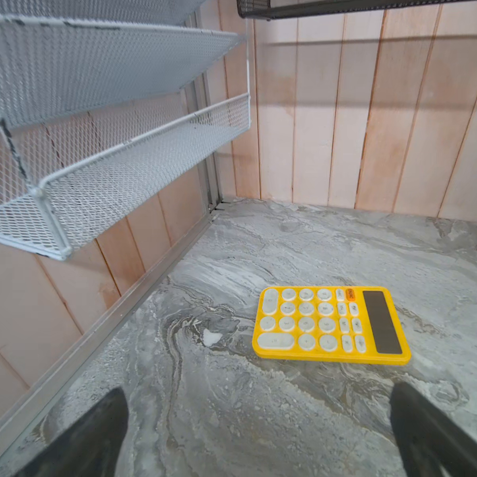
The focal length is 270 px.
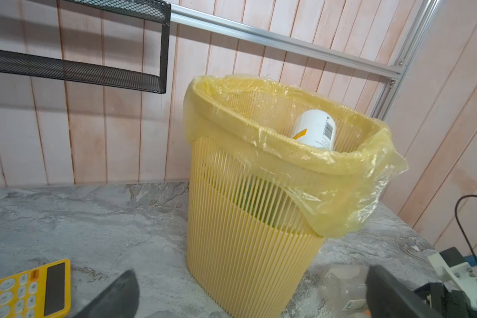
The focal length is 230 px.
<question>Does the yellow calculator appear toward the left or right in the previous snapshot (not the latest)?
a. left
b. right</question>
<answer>b.</answer>
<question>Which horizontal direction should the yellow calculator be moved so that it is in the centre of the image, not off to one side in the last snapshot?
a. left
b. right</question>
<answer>b.</answer>
